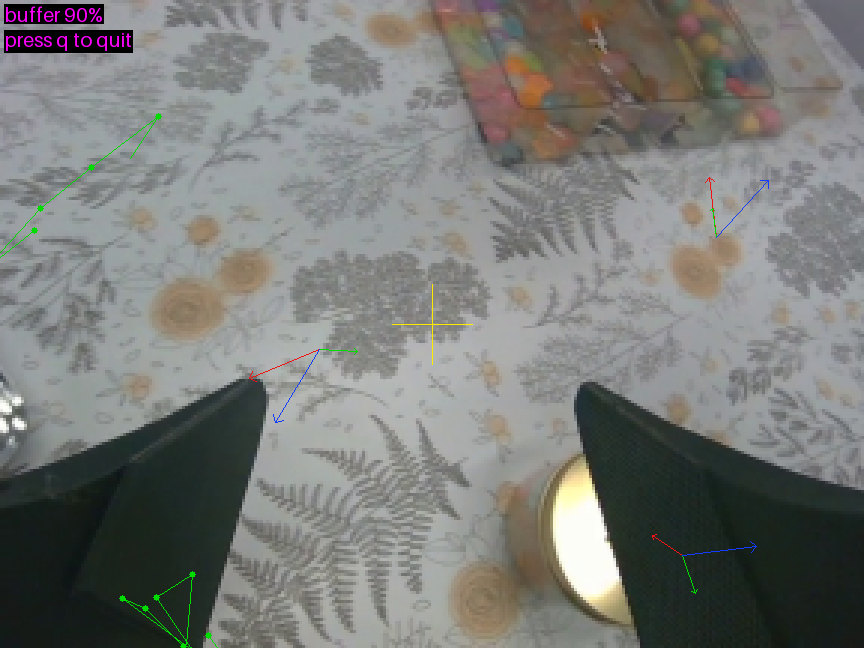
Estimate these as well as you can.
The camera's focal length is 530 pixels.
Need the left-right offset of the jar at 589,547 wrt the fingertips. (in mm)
79 to the right
